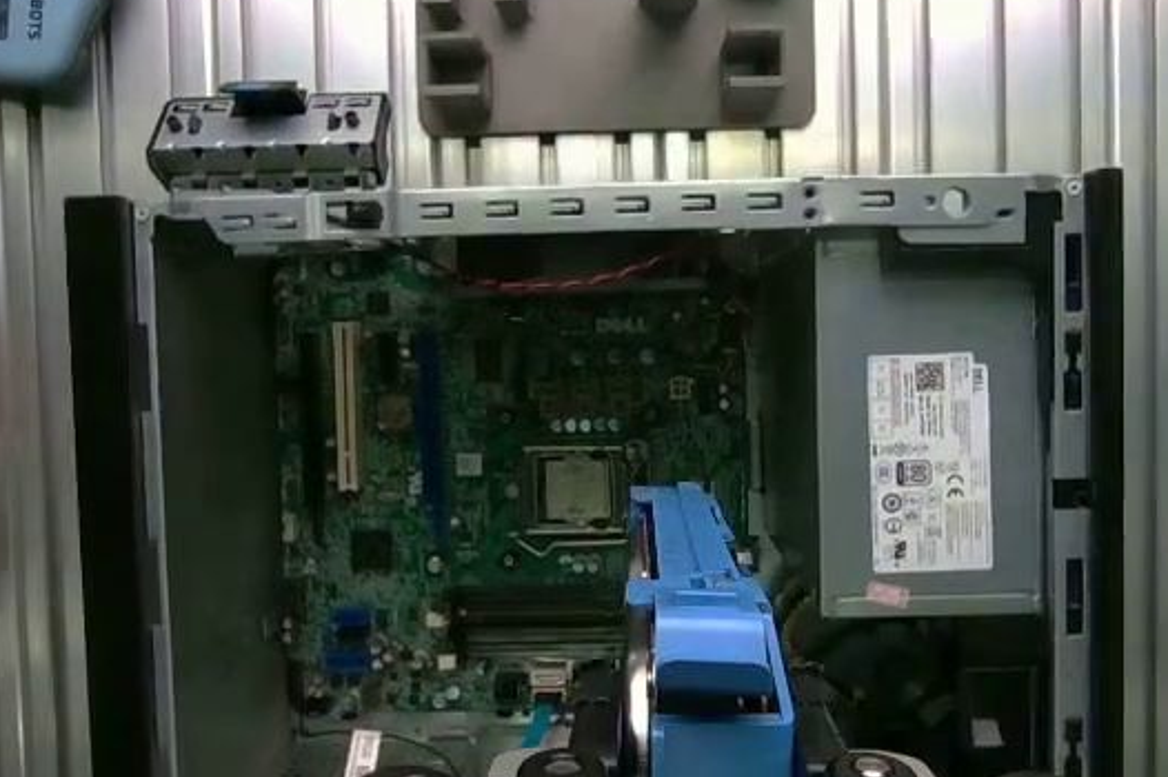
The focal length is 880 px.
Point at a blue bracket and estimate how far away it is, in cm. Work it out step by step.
Pixel: (725, 718)
Edge pixels: (655, 693), (786, 681)
Span in pixels = sqrt((786 - 655)^2 + (693 - 681)^2) = 132 px
Real span: about 2.0 cm
Distance from the camera = focal length * real span / span in pixels = 880 * 2.0 / 132 = 13.3 cm
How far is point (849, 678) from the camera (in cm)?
46.2
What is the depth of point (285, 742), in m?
0.46
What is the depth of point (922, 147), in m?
0.46
